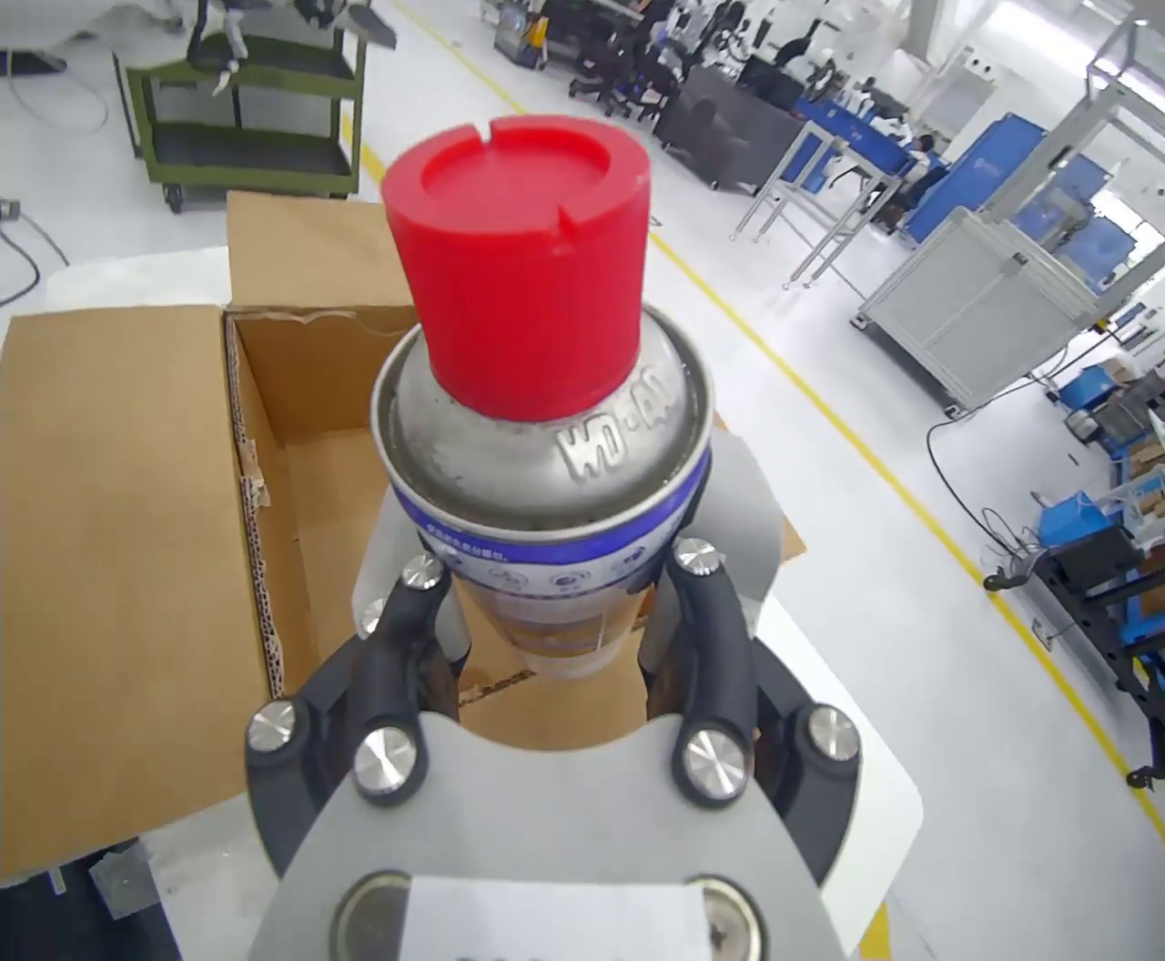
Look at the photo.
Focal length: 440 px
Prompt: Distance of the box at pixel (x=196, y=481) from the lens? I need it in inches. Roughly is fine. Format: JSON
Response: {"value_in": 9}

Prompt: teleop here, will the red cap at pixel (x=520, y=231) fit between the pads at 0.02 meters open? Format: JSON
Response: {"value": false}

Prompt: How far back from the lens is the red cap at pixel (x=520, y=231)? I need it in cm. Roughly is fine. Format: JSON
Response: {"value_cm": 5}

